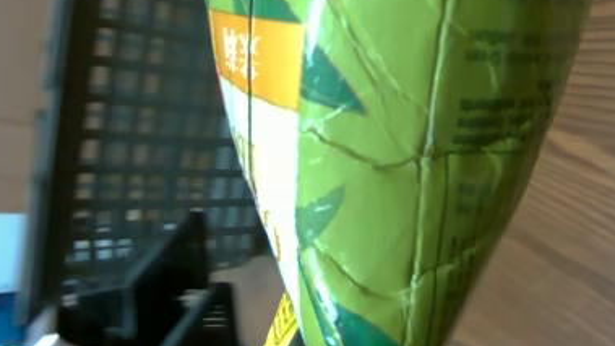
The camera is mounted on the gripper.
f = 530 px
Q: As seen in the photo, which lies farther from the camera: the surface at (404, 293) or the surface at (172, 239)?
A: the surface at (172, 239)
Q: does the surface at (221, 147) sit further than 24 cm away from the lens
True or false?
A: true
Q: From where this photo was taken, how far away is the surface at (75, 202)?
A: 55.4 cm
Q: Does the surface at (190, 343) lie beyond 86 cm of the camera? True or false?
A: false
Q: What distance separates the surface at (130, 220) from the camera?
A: 59.0 cm
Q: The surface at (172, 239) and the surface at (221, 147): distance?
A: 18.0 cm
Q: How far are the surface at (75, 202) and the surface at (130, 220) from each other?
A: 5.9 cm
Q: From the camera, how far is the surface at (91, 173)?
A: 55.2 cm
